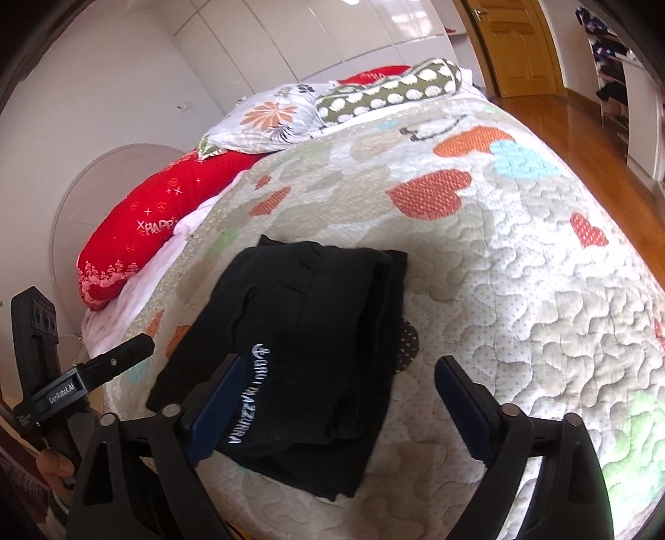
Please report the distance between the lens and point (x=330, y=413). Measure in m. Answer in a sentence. Seen from the camera, point (x=330, y=413) lies at a depth of 0.118 meters.
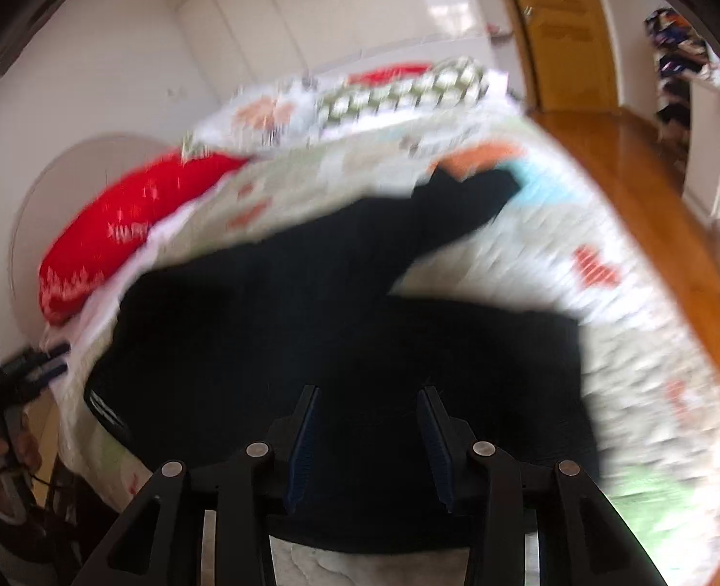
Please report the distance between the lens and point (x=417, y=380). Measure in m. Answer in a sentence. Seen from the camera, point (x=417, y=380) lies at a depth of 0.154 meters.
